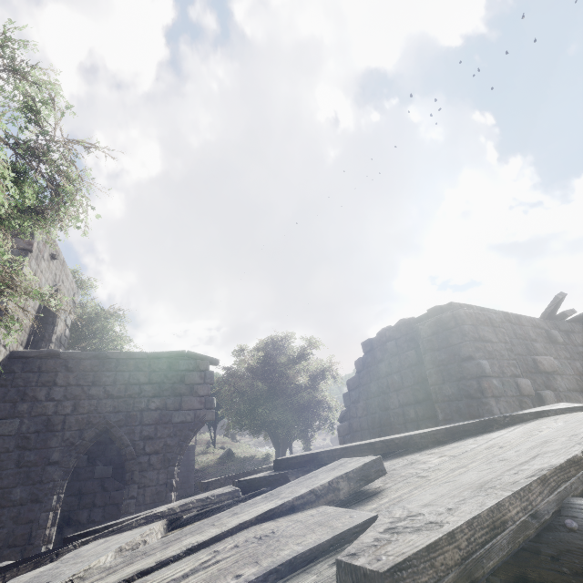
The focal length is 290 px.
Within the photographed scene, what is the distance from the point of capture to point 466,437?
9.39ft

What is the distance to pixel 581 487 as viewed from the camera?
1148mm

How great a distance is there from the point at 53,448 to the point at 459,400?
34.3 feet

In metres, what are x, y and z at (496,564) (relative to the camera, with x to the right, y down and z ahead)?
(0.59, 0.79, 0.84)

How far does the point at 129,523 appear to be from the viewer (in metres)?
2.37

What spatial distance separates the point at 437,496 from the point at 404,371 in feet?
23.5

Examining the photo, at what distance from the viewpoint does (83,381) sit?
9039mm

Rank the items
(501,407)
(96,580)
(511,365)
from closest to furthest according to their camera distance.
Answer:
(96,580), (501,407), (511,365)

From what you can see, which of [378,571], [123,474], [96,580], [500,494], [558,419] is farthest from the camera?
[123,474]

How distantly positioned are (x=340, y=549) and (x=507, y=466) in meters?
0.90

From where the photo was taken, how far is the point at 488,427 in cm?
289

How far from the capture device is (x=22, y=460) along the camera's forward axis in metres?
7.73

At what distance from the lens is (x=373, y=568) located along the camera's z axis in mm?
745

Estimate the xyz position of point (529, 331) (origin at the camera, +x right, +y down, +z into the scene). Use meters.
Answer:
(6.29, 1.05, 7.69)

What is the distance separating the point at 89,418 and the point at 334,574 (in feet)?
33.7

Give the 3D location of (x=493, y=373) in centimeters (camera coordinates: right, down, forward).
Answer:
(397, 160, 573)

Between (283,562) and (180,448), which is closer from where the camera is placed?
(283,562)

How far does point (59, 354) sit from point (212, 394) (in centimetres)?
3180

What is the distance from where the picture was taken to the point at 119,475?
424 inches

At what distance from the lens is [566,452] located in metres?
1.34

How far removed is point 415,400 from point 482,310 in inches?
109
